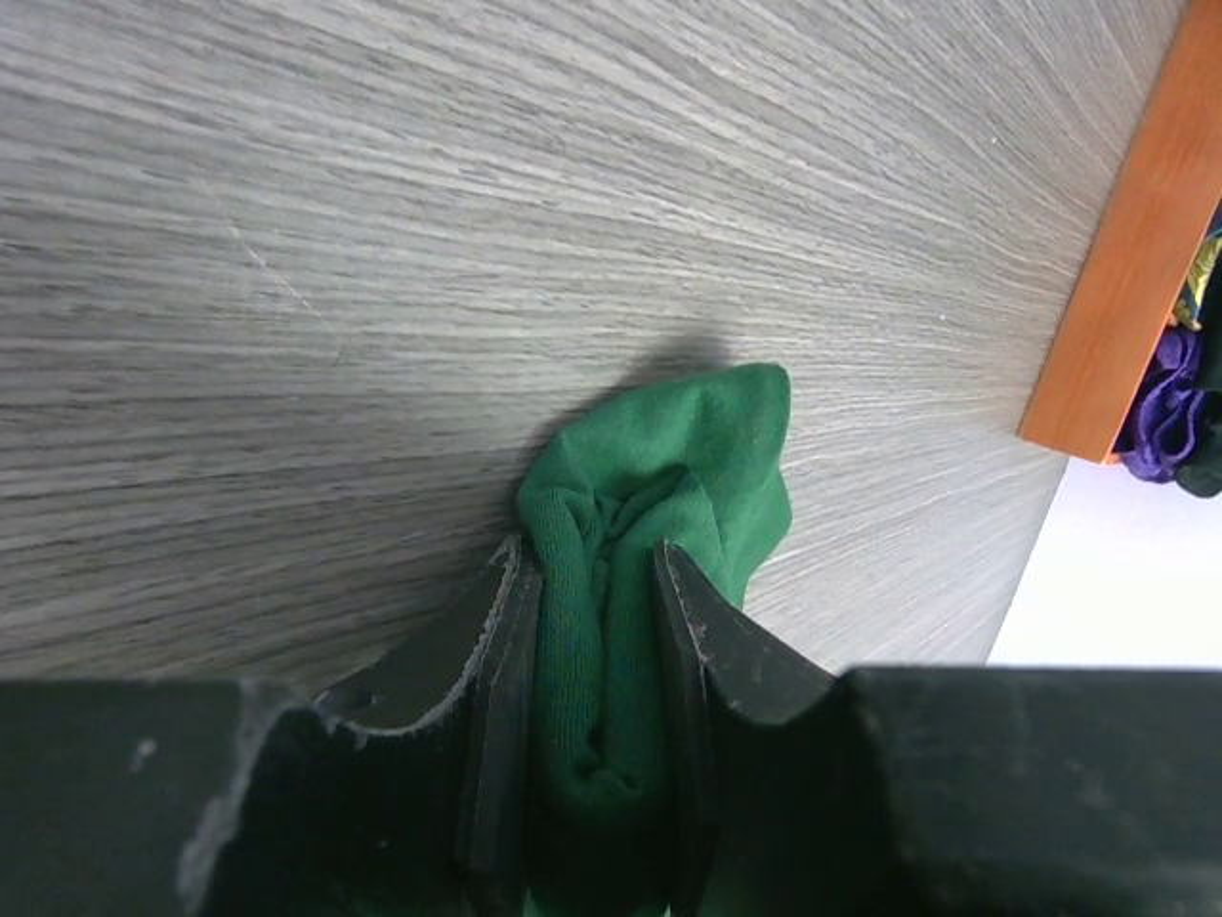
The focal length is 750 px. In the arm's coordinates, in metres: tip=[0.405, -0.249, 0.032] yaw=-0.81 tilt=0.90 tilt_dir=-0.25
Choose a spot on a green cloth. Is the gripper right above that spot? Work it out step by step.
Green cloth: at (673, 463)
Spot straight below the gripper: (595, 554)
Offset right in the image ≈ 0.030 m
Offset up in the image ≈ 0.008 m
Image right, in the arm's axes = (cos(yaw), sin(yaw)) = (cos(-0.81), sin(-0.81)) = (0.689, -0.724)
Image up, in the arm's axes = (-sin(yaw), cos(yaw)) = (0.724, 0.689)
Move = offset right × image right + offset up × image up = 0.030 × (0.689, -0.724) + 0.008 × (0.724, 0.689) = (0.026, -0.016) m
New position = tip + move = (0.405, -0.249) + (0.026, -0.016) = (0.431, -0.265) m
Length of the move = √(0.026² + (-0.016)²) = 0.031 m
Lined up (within 0.02 m)? 0.031 ≥ 0.02, so no
